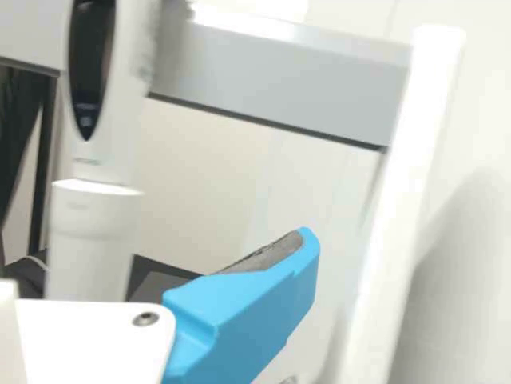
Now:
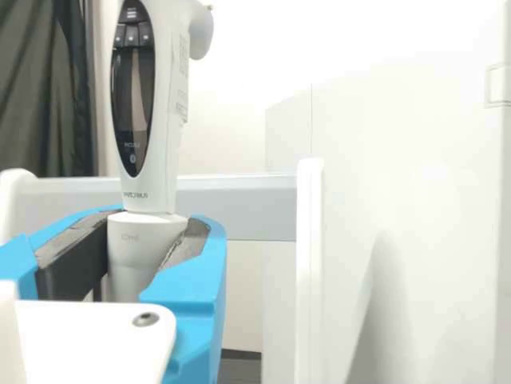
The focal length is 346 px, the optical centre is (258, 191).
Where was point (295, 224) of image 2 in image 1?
[390, 123]
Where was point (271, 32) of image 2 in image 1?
out of view
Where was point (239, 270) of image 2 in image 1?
[208, 193]
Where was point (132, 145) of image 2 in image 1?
moved
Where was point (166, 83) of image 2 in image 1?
moved
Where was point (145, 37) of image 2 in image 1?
out of view
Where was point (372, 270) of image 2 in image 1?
[441, 217]
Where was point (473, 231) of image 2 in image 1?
out of view
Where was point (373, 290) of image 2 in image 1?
[434, 241]
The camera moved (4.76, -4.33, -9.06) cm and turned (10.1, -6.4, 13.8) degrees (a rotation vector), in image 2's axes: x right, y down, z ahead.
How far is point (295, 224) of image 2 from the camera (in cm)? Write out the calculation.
In image 1: (390, 123)
Lens distortion: small
Corrected for the turn = (390, 123) rotated by (-10.1, 6.4, -13.8) degrees = (418, 148)
Shift in x = 418 - 295 = 123 px
Pixels from centre = 418 - 258 = 160 px
Depth = (focal length × move right - pixels from centre × move ahead) / shift = (346 × 4.76 - 160 × (-9.06)) / 123 = (1646.96 - (-1449.6)) / 123 = 3096.56 / 123 = 25.2 cm
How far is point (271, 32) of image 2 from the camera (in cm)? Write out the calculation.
In image 1: out of view, so can't triangulate
Depth ≈ 96.8 cm
